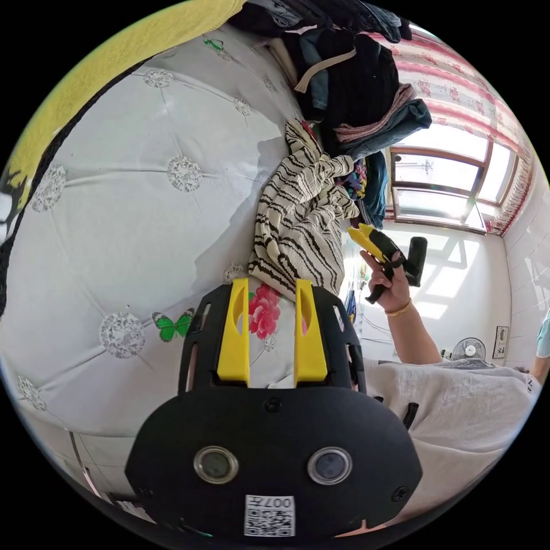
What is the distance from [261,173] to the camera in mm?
195

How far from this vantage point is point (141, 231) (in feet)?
0.304

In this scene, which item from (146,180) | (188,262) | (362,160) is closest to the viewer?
(146,180)

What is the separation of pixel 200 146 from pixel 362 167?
0.653 m

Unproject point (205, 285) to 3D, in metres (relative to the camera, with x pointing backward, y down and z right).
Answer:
(-0.149, 0.005, -0.070)

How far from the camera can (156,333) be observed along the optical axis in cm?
10.6

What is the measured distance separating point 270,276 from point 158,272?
12.7 centimetres

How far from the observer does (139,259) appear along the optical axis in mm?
94

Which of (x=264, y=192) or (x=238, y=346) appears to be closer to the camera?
(x=238, y=346)

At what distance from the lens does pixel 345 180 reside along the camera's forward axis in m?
0.487

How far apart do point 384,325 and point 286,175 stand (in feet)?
7.092

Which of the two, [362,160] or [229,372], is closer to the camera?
[229,372]

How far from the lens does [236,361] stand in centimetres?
6.5

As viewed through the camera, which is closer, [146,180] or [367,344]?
[146,180]

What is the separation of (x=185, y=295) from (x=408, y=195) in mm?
2838

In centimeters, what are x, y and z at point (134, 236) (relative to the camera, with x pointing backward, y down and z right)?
(-8.8, -3.1, -10.4)

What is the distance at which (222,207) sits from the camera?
0.153 m

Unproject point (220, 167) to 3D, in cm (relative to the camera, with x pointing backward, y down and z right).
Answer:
(-14.2, -11.9, -5.9)

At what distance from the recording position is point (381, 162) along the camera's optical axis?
1.683 ft

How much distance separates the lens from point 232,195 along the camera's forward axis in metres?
0.162

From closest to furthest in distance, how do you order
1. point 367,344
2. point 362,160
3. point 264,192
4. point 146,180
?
point 146,180
point 264,192
point 362,160
point 367,344

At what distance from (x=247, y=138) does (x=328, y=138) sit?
1.323 feet

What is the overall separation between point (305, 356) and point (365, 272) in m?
2.164
